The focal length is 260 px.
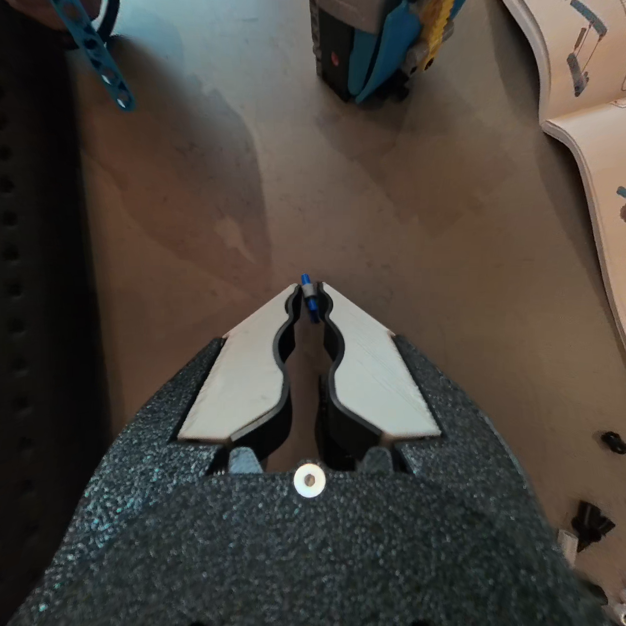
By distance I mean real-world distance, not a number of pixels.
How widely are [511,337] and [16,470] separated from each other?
28.3 cm

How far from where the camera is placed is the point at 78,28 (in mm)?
89

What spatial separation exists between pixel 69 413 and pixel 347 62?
25.1 cm

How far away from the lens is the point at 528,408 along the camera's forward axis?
5.74 inches

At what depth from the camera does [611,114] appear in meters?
0.147

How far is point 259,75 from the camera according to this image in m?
0.177

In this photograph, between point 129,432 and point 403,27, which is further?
point 403,27

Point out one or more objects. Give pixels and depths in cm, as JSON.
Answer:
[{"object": "table", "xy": [406, 237], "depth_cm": 16.0}, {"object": "grey collar", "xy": [308, 289], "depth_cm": 14.6}]

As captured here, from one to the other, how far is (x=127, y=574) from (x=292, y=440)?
119mm

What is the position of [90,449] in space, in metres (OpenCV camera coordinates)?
(-0.127, 0.078, 0.150)

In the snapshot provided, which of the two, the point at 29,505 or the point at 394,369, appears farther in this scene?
the point at 29,505

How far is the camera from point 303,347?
0.158 metres

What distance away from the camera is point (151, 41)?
185mm

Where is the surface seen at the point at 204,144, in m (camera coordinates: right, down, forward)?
(-0.073, -0.112, 0.175)

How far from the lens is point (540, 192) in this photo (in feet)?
0.512

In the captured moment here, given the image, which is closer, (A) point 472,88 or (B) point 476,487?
(B) point 476,487

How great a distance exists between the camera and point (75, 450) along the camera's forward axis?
0.481 ft

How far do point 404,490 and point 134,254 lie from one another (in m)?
0.195
